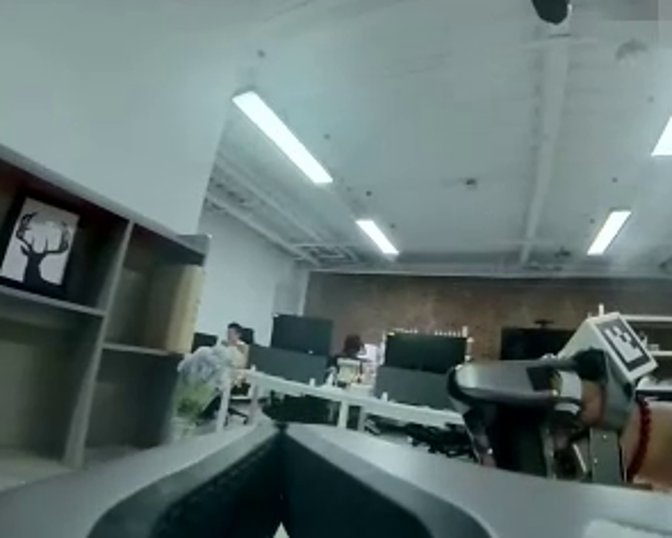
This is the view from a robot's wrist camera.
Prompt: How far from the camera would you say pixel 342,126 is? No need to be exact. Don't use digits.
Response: Two hundred eighty centimetres.

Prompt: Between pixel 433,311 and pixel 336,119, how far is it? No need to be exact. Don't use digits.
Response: Three hundred thirty-six centimetres.

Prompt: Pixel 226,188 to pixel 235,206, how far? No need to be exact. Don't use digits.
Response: Thirty-six centimetres.

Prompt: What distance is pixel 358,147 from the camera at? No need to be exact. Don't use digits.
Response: Three hundred eight centimetres.

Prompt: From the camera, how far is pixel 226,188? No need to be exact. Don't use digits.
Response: Four hundred three centimetres.

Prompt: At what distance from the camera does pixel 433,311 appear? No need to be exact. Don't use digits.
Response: Five hundred thirteen centimetres.

